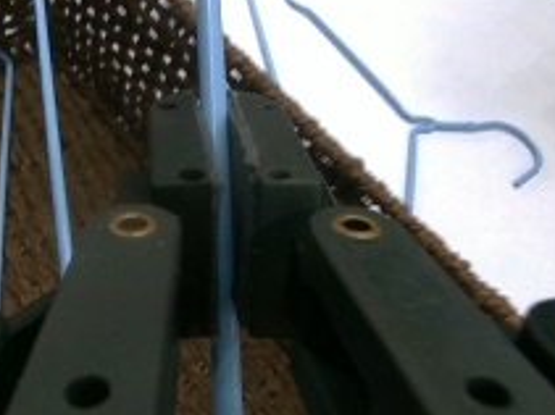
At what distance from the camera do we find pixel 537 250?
0.401m

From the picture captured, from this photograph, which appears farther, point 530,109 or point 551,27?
point 551,27

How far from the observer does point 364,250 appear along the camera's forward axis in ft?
0.258

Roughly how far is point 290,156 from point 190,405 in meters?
0.196

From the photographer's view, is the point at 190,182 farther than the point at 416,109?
No

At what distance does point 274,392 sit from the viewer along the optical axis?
0.276 metres

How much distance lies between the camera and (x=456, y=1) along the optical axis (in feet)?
1.877

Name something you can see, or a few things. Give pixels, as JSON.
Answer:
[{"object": "blue hanger", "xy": [217, 77]}]

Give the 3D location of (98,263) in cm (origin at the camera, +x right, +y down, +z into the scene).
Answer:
(-2.2, 0.7, 6.9)

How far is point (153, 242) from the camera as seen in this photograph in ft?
0.244

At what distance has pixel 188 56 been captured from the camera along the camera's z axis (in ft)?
0.834

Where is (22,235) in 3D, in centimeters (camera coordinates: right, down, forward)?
(-13.2, 1.4, 27.8)

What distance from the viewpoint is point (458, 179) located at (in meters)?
0.419

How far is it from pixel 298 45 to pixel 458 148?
14.2 cm

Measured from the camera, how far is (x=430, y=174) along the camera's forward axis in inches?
16.25

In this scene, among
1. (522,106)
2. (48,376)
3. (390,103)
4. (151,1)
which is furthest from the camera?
(522,106)

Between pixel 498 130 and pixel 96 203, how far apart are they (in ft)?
1.040

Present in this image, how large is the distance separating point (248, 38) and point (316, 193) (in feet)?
1.233
